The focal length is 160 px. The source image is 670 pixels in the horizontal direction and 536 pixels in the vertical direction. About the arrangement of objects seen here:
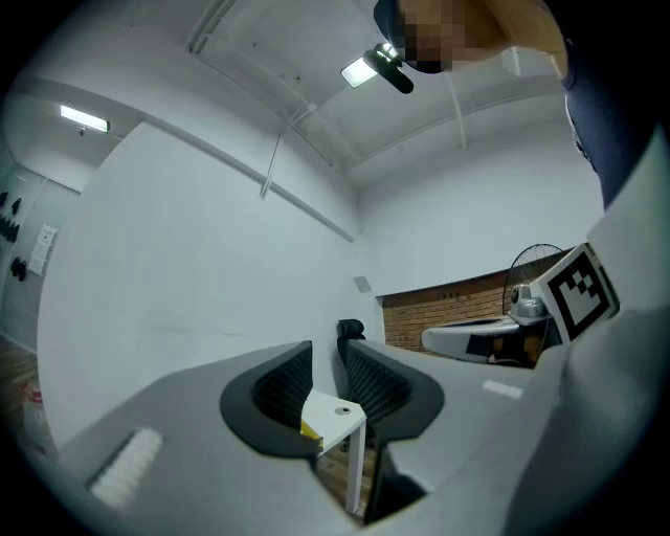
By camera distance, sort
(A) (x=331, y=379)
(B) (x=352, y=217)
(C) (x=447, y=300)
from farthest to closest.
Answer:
1. (B) (x=352, y=217)
2. (C) (x=447, y=300)
3. (A) (x=331, y=379)

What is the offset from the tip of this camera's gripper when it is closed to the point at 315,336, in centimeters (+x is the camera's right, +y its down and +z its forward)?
(-12.5, 48.5, 102.4)

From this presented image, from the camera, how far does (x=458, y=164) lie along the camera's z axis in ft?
4.64

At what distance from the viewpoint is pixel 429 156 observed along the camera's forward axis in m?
1.68

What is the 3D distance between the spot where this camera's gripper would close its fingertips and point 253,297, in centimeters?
87.8

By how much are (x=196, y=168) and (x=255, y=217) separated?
50.1 cm

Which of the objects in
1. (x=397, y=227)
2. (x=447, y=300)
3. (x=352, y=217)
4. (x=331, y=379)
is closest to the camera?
(x=331, y=379)

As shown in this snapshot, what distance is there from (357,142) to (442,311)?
89.51 inches

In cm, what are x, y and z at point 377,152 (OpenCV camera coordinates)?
(60.7, -149.0, 175.7)

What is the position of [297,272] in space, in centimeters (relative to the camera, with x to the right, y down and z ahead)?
(-24.7, 5.1, 115.7)

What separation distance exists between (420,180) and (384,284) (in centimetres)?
140.1

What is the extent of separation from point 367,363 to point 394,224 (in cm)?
196.6

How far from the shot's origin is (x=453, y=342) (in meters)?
0.12

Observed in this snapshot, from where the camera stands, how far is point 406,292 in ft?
5.43

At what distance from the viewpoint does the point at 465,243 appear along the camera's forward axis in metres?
1.27

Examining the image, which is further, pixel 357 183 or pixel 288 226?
pixel 357 183

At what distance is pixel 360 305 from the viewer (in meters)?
1.72

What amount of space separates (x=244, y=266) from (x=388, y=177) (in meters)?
2.21

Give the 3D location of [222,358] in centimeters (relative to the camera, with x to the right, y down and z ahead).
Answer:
(-53.7, 46.0, 62.3)

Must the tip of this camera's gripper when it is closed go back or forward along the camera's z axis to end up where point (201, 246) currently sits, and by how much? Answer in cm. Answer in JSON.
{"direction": "forward", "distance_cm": 56.6}

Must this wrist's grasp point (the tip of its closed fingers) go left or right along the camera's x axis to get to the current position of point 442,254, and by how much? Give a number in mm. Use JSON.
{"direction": "right", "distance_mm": 1113}

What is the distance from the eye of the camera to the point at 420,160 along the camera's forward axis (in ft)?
5.77

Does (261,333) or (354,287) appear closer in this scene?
(261,333)

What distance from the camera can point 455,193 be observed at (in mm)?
1398

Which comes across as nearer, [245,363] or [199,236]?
[245,363]

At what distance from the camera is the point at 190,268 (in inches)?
24.09

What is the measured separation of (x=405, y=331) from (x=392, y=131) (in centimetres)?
241.3
